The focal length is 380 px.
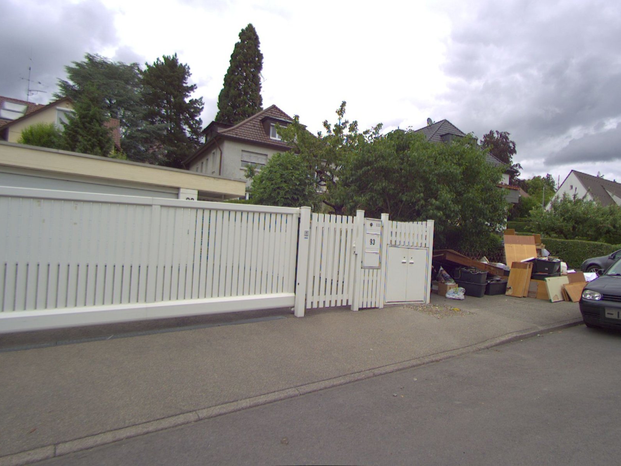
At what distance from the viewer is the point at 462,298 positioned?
8.35m

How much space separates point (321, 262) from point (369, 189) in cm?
287

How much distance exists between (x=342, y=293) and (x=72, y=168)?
302 inches

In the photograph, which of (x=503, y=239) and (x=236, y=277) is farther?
(x=503, y=239)

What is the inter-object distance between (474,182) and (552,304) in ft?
10.4

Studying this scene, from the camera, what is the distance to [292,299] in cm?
615

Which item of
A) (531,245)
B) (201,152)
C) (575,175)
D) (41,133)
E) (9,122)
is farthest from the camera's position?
(575,175)

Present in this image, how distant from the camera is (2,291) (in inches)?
169

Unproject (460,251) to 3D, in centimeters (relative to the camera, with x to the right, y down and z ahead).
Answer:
(450, 54, 1129)

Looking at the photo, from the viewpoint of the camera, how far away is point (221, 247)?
222 inches

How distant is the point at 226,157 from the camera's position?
27.4m

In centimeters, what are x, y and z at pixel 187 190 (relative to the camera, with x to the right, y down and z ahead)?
(-359, -121, 1135)

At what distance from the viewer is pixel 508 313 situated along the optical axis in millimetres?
7156

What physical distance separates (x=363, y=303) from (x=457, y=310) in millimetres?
1868

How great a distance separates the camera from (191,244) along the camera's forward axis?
5.40 metres

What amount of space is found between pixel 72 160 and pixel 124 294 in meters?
6.52

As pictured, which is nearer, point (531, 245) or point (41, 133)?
point (531, 245)

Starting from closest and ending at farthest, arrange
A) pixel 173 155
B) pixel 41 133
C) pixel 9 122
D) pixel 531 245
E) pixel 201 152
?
pixel 531 245 → pixel 41 133 → pixel 9 122 → pixel 201 152 → pixel 173 155

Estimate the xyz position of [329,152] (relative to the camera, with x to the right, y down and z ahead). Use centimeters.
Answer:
(67, -263, 1293)

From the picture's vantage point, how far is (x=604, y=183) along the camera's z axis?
200 ft

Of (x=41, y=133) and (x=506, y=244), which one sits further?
(x=41, y=133)

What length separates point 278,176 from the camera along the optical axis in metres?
13.2

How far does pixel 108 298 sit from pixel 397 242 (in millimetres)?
4950
